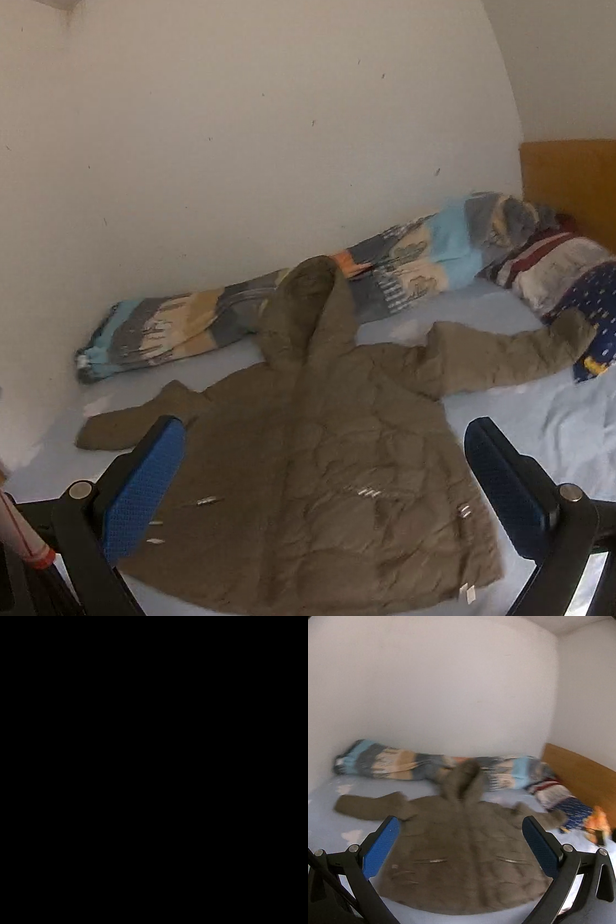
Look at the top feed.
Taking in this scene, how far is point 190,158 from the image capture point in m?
1.286

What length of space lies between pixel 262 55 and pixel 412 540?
1542 millimetres

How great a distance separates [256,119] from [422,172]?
0.701 m

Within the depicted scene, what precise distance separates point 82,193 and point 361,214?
4.147 feet

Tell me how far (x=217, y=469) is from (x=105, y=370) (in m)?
0.818

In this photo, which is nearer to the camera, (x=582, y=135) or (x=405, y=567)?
(x=405, y=567)

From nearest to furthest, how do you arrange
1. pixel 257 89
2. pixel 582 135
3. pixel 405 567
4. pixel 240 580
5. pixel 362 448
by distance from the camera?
pixel 405 567, pixel 240 580, pixel 362 448, pixel 582 135, pixel 257 89

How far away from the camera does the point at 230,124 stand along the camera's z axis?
122.0 cm

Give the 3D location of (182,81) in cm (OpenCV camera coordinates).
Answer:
(-55.3, -97.6, 115.0)

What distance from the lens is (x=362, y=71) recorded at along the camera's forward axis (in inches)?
42.77

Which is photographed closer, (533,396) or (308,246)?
(533,396)

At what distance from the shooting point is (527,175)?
3.655 ft

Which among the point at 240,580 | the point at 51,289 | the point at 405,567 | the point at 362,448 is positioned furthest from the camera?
the point at 51,289

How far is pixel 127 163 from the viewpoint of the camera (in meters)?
1.303

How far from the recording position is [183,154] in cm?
128.0

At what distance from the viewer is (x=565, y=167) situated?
823 mm

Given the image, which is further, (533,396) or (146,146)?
(146,146)

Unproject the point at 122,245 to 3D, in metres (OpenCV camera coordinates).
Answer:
(-0.904, -0.309, 1.456)

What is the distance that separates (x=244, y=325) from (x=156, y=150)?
91.9cm

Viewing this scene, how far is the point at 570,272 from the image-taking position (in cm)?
64.9

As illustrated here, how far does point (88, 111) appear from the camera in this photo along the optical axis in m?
1.194

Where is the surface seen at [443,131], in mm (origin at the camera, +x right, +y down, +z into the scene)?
(526, -709, 1145)

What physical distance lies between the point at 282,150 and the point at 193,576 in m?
1.345
